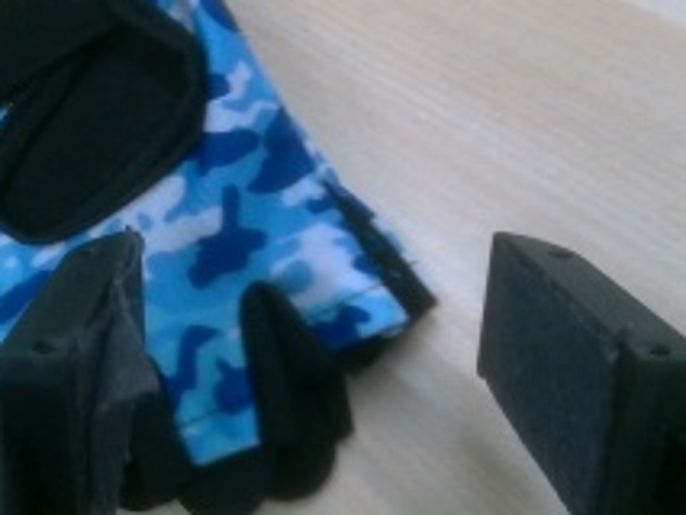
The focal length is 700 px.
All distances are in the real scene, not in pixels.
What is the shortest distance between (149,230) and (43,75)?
0.145ft

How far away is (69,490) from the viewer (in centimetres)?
6.8

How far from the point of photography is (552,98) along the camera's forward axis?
0.16 meters

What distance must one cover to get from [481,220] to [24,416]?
101 millimetres

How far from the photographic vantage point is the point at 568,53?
0.16 m

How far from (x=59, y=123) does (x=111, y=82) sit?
1.3 centimetres

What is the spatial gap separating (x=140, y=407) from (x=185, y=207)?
3.7cm

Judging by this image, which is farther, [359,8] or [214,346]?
[359,8]

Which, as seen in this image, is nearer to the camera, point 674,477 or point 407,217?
point 674,477

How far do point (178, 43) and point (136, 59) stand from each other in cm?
1.1

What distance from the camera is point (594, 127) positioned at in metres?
0.15

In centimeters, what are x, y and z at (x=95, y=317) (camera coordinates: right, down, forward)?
(-2.8, 0.7, 7.5)

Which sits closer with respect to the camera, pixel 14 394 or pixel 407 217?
pixel 14 394

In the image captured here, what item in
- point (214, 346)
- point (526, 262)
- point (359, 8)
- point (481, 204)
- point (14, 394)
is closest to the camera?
point (14, 394)

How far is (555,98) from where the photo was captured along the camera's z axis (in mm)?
155

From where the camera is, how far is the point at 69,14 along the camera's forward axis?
0.13 meters

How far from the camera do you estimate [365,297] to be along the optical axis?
0.12m

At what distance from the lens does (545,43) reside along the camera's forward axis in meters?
0.16

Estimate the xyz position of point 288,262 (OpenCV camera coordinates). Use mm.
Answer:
(-10, 1, 120)

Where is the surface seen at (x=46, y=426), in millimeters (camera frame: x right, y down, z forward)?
(-29, 17, 66)

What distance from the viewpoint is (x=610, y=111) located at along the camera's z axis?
0.501ft

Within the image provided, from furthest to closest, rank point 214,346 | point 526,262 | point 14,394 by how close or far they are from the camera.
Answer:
point 214,346 → point 526,262 → point 14,394

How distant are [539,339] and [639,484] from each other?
19 millimetres
